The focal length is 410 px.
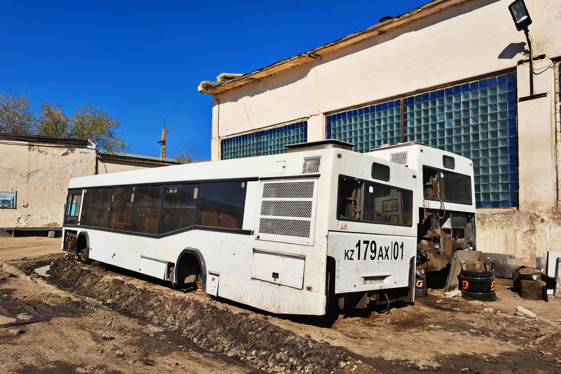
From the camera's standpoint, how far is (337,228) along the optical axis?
18.1 feet

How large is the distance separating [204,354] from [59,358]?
161 centimetres

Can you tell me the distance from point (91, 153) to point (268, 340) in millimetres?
20847

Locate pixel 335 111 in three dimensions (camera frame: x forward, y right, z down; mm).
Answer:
(14938, 1996, -2761)

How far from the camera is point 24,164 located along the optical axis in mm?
21203

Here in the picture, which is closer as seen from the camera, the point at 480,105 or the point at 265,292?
the point at 265,292

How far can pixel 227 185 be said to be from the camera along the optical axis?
6922mm

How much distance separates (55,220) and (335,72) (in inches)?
657

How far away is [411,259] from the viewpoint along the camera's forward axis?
6910 mm

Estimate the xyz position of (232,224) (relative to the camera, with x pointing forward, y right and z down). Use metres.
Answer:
(6.64, -0.78, 0.61)

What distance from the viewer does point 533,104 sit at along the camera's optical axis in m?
10.0

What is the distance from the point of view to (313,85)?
1573 cm

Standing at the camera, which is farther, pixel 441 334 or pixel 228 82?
pixel 228 82

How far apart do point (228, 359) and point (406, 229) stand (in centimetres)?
360

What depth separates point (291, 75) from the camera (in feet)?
54.7

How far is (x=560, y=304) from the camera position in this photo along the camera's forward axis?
7.75 m

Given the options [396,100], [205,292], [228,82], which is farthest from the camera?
[228,82]

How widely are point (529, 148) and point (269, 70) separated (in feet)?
34.1

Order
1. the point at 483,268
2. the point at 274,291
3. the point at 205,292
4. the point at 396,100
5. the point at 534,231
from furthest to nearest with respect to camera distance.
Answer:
1. the point at 396,100
2. the point at 534,231
3. the point at 483,268
4. the point at 205,292
5. the point at 274,291

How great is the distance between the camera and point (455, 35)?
11602 mm

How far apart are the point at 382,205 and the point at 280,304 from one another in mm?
2201

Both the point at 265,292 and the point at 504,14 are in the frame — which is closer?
the point at 265,292

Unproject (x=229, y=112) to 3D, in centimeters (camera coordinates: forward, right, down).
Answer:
(1970, -247, -360)
